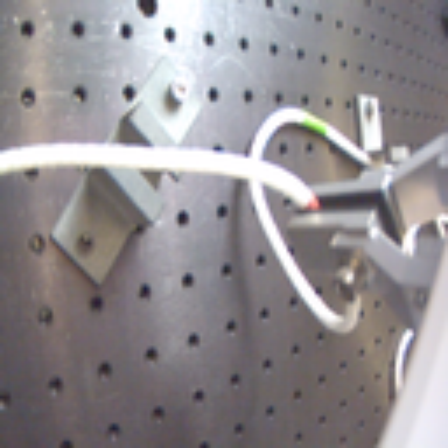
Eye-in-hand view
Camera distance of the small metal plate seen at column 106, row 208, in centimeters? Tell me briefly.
Approximately 16.0 cm.
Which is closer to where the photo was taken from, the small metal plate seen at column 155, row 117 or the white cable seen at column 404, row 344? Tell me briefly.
Going with the small metal plate.
